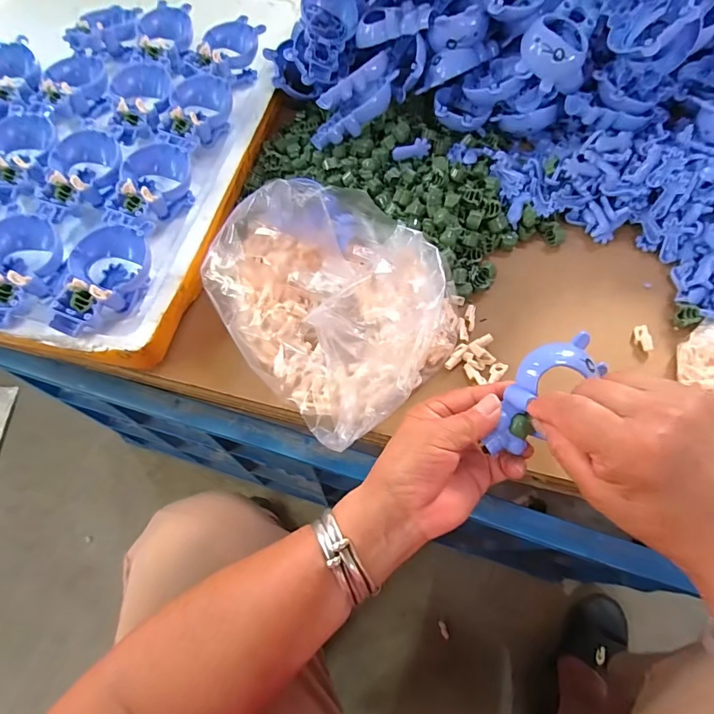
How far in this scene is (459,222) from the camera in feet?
1.292

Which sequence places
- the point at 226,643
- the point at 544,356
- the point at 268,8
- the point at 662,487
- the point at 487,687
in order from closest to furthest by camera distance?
1. the point at 662,487
2. the point at 226,643
3. the point at 544,356
4. the point at 268,8
5. the point at 487,687

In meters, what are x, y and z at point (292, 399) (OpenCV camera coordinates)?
(-0.051, 0.034, 0.335)

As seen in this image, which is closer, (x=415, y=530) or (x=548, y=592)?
(x=415, y=530)

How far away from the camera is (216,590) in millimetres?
255

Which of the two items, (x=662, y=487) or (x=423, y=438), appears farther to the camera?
(x=423, y=438)

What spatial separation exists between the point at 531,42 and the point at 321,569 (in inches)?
18.41

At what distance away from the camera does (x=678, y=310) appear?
1.235 ft

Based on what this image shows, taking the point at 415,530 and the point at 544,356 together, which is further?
the point at 544,356

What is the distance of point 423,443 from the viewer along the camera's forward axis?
0.263m

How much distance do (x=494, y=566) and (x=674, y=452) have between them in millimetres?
597

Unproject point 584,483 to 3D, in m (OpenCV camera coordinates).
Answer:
(0.124, 0.069, 0.231)

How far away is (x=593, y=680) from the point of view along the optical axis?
56.4 centimetres

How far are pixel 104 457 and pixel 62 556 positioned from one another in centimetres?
16.5

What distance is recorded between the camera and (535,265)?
41.0 centimetres

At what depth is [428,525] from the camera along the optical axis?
10.34 inches

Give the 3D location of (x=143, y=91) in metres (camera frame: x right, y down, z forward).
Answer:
(-0.221, -0.274, 0.436)

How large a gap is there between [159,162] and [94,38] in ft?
0.653

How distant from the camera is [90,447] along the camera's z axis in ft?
2.548

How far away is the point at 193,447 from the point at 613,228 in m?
0.610

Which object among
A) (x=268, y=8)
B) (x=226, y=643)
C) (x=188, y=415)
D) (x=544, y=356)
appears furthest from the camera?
(x=268, y=8)

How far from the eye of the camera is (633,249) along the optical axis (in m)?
0.415

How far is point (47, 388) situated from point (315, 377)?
0.395 meters
